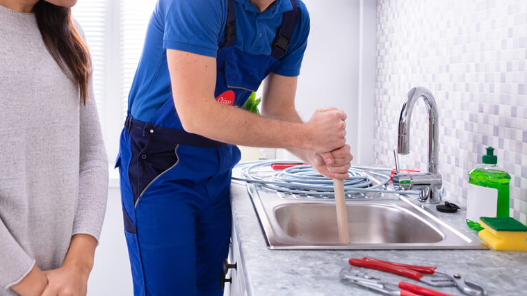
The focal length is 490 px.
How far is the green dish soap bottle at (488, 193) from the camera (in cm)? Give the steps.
Opposite edges: (482, 155), (480, 229)
Actual size ≈ 16.0 cm
Size in pixels = √((482 - 480)² + (229 - 155)²) = 74 px
Depth = focal length × actual size / size in pixels = 490 × 16.0 / 74 = 105.9 cm
